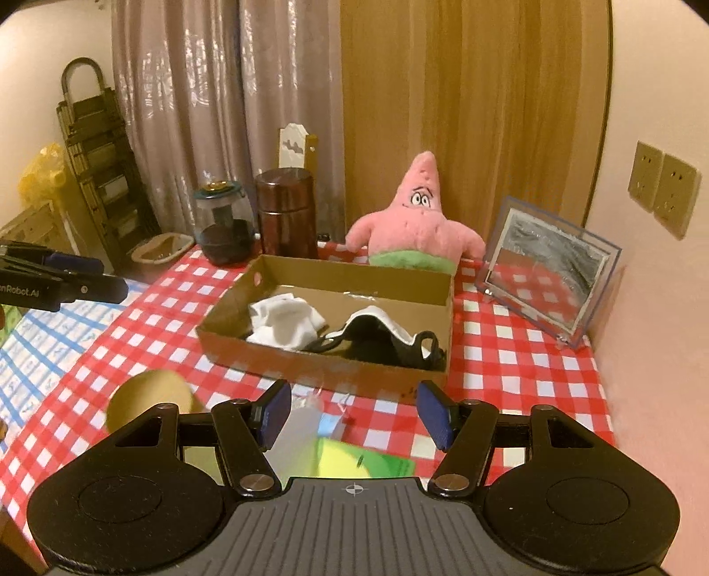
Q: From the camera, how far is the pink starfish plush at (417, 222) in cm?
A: The pink starfish plush at (417, 222) sits about 51.8cm away.
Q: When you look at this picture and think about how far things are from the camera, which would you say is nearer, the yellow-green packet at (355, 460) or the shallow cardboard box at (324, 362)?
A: The yellow-green packet sits closer.
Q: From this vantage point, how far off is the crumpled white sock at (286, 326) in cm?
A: Around 45.4cm.
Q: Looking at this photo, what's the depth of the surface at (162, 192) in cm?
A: Maybe 189.7cm.
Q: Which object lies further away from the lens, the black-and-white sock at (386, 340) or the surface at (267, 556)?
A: My answer is the black-and-white sock at (386, 340).
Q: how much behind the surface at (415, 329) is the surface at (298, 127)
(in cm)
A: Roughly 60.4cm farther from the camera.
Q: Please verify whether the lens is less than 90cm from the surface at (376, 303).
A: yes
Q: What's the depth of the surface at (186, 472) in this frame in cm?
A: Maybe 5.3cm.
